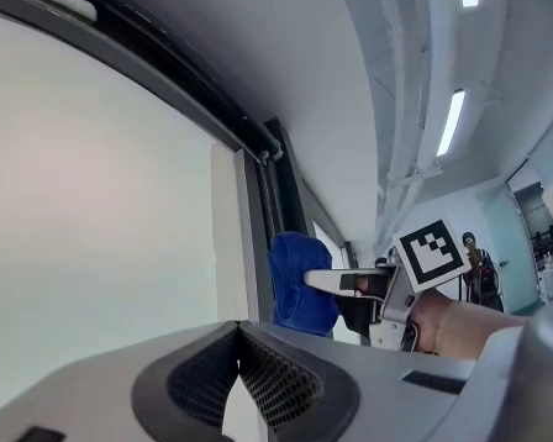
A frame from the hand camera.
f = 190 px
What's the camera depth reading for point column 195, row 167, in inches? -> About 11.7 inches.
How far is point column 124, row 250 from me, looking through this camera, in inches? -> 6.0 inches from the camera.
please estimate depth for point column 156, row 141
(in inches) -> About 9.0 inches.
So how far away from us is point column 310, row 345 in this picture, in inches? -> That's 2.8 inches.
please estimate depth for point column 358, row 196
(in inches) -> Roughly 40.0 inches from the viewpoint.
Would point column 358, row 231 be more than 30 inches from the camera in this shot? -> Yes.
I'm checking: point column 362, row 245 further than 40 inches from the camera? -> Yes.
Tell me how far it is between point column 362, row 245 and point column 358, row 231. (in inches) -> Best guess: 28.9 inches.
